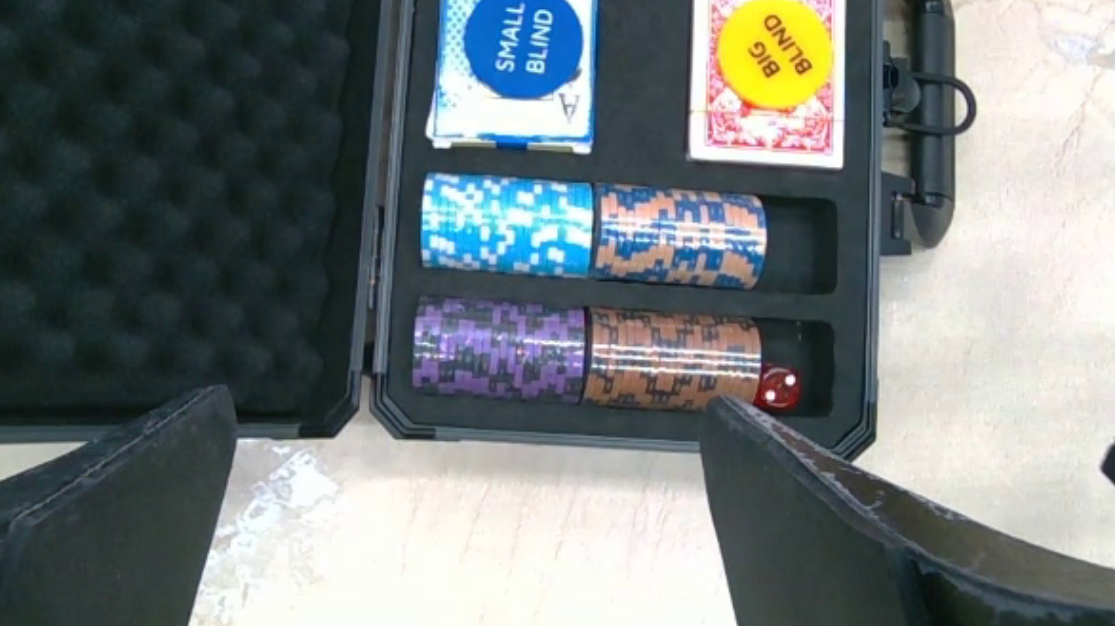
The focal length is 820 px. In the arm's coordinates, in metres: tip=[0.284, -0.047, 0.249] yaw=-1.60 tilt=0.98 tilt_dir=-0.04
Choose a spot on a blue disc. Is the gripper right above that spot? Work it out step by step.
Blue disc: pixel (522, 35)
Going straight down, the gripper lands at: (473, 397)
Offset right in the image ≈ 0.018 m
Offset up in the image ≈ 0.147 m
Image right, in the arm's axes = (cos(yaw), sin(yaw)) = (cos(-1.60), sin(-1.60)) = (-0.029, -1.000)
Image up, in the arm's axes = (-sin(yaw), cos(yaw)) = (1.000, -0.029)
Move = offset right · image right + offset up · image up = 0.018 · (-0.029, -1.000) + 0.147 · (1.000, -0.029) = (0.146, -0.022) m
Target = tip + move = (0.284, -0.047) + (0.146, -0.022) = (0.430, -0.069) m
Length of the move = √(0.146² + (-0.022)²) = 0.148 m
Lined up (within 0.02 m)? 0.148 ≥ 0.02, so no
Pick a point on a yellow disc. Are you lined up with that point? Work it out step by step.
Yellow disc: pixel (773, 54)
Going straight down, the gripper lands at: (473, 397)
Offset right in the image ≈ 0.123 m
Offset up in the image ≈ 0.143 m
Image right, in the arm's axes = (cos(yaw), sin(yaw)) = (cos(-1.60), sin(-1.60)) = (-0.029, -1.000)
Image up, in the arm's axes = (-sin(yaw), cos(yaw)) = (1.000, -0.029)
Move = offset right · image right + offset up · image up = 0.123 · (-0.029, -1.000) + 0.143 · (1.000, -0.029) = (0.139, -0.127) m
Target = tip + move = (0.284, -0.047) + (0.139, -0.127) = (0.423, -0.174) m
Length of the move = √(0.139² + (-0.127)²) = 0.188 m
Lined up (within 0.02 m)? 0.188 ≥ 0.02, so no
